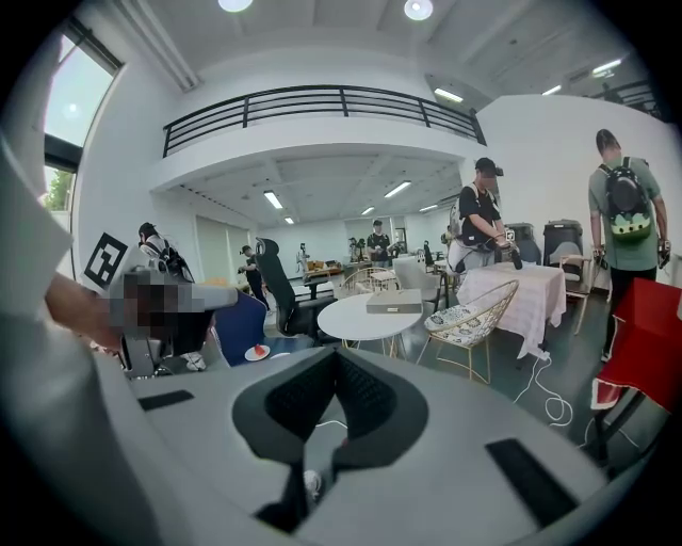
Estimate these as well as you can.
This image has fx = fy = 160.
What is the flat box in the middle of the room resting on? The flat box is resting on a round white table.
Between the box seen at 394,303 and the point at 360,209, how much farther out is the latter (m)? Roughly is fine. Roughly 4.7 m
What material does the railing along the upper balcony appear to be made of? The railing appears to be made of metal.
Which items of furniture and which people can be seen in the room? The room contains several people, a number of chairs, a round table and a table covered with a cloth.
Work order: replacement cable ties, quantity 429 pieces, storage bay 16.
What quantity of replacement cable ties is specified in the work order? The work order specifies 429 pieces.
